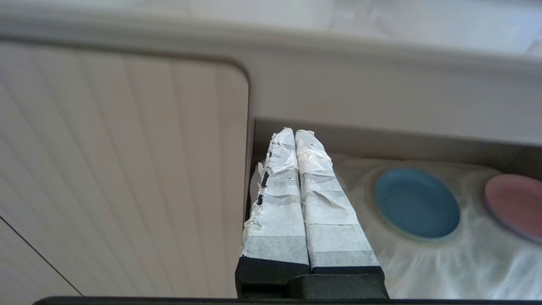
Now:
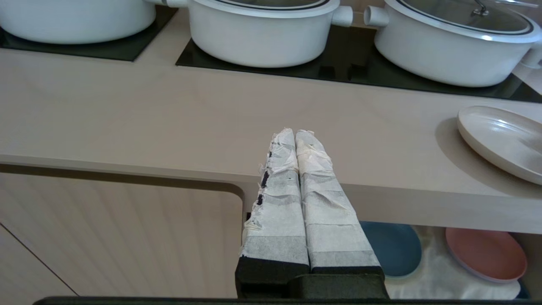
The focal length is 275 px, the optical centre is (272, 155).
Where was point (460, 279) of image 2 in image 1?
[508, 244]
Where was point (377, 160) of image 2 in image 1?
[443, 23]
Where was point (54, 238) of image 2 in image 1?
out of view
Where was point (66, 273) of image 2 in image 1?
[16, 219]
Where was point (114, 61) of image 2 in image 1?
out of view
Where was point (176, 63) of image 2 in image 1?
out of view
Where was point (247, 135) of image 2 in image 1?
out of view
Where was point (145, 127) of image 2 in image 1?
out of view
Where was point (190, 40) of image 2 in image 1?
out of view
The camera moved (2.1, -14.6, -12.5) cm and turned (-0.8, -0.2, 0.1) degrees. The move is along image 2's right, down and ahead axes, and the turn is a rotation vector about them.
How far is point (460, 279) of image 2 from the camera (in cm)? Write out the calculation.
In image 1: (508, 244)
Lens distortion: small
Without the rotation = (508, 244) rotated by (0.8, 0.2, -0.1) degrees = (509, 240)
Disparity in x = 509 - 460 = 49 px
Pixels from centre = 509 - 272 = 237 px
Depth = (focal length * move right - pixels from centre * move ahead) / disparity = (275 * 2.1 - 237 * (-12.5)) / 49 = (577.5 - (-2962.5)) / 49 = 3540 / 49 = 72.2 cm
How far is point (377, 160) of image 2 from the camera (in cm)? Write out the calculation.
In image 1: (443, 23)
Lens distortion: small
Without the rotation = (443, 23) rotated by (0.8, 0.2, -0.1) degrees = (445, 18)
Disparity in y = 18 - 160 = -142 px
Pixels from centre = 18 - 155 = -137 px
Depth = (focal length * move down - pixels from centre * move ahead) / disparity = (275 * (-14.6) - (-137) * (-12.5)) / (-142) = (-4015 - 1712.5) / (-142) = -5727.5 / (-142) = 40.3 cm
